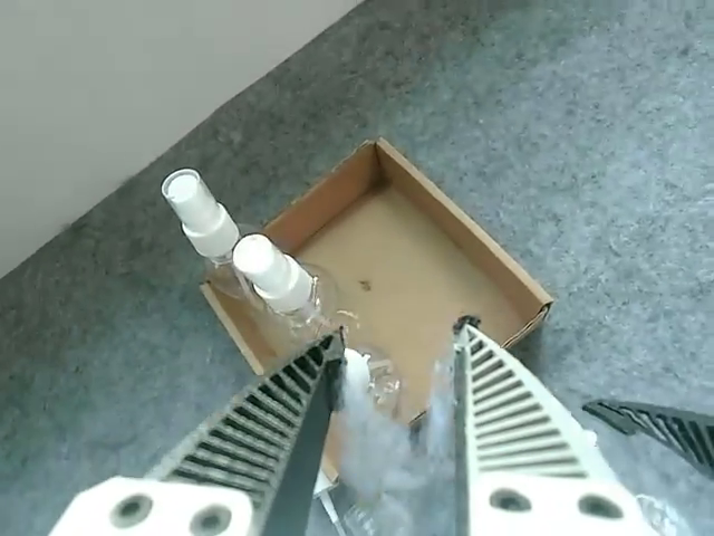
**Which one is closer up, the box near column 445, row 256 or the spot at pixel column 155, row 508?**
spot at pixel column 155, row 508

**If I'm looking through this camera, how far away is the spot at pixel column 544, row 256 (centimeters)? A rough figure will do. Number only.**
32

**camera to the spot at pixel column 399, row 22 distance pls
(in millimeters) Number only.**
413

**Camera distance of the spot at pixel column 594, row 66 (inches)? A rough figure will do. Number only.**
14

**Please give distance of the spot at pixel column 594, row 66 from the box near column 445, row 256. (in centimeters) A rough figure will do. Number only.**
17

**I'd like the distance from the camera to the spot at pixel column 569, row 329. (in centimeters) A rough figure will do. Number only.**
30

